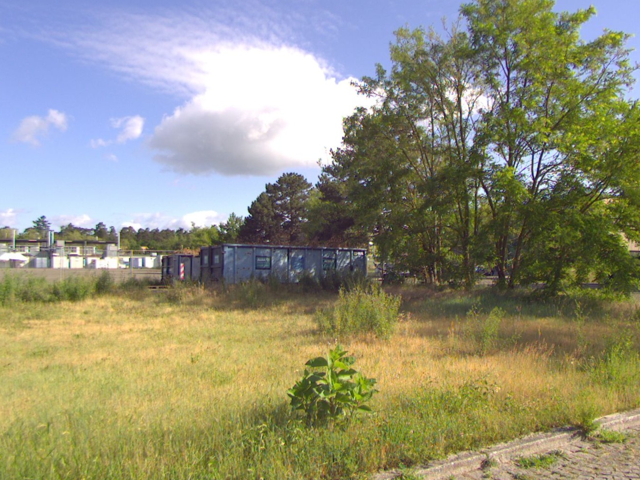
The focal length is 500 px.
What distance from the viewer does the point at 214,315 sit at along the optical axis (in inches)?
463

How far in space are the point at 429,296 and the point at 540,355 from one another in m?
6.24

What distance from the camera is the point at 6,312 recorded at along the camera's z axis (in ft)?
39.6

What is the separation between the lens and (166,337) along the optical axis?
8.93 meters

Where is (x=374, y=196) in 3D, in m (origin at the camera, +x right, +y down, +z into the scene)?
(1.97, -1.49, 17.98)

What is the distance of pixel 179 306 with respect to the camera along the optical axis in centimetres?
1329

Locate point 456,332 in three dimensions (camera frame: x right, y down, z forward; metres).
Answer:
(2.53, 1.64, 9.20)

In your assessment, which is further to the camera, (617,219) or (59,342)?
(617,219)

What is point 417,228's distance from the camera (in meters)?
17.4

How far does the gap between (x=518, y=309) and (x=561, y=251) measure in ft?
10.5

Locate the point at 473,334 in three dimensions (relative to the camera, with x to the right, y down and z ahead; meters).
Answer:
(2.90, 1.71, 9.42)

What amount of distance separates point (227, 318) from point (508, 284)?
32.9 feet

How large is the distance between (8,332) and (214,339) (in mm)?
3958

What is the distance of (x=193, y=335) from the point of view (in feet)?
31.0

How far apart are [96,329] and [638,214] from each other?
1403 cm

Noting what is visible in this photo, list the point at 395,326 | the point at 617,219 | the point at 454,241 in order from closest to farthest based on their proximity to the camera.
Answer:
1. the point at 395,326
2. the point at 617,219
3. the point at 454,241

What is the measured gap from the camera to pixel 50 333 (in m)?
9.52

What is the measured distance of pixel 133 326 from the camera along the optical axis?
10.4 metres

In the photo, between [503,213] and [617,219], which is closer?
[617,219]

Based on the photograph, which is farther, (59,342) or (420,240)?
(420,240)

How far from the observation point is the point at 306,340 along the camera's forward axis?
29.1 feet

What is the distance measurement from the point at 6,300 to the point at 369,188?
11.0 metres

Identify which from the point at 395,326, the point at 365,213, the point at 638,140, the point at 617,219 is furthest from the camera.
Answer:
the point at 365,213
